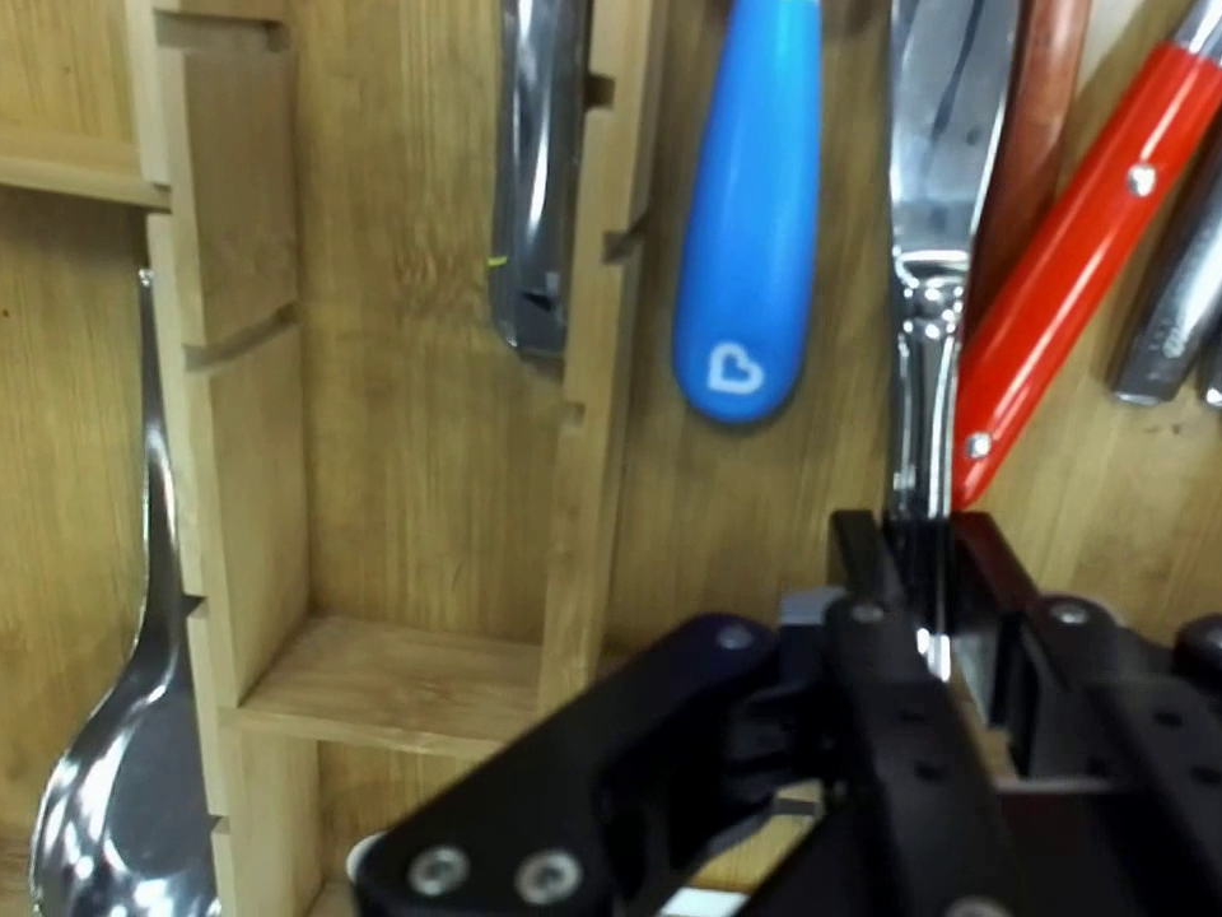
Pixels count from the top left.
Input: Can I get the width of the red handle at pixel [1076, 273]? I need it in centimetres. Just the number.
Output: 1.5
Input: What is the true 3D distance from the blue handle at pixel [747, 242] to the knife at pixel [945, 164]? I need it in centimetres. Just the number.
Output: 3.4
Input: Find the distance between the red handle at pixel [1076, 273] and the camera. I need it in centimetres. Just the number.
Output: 15.6
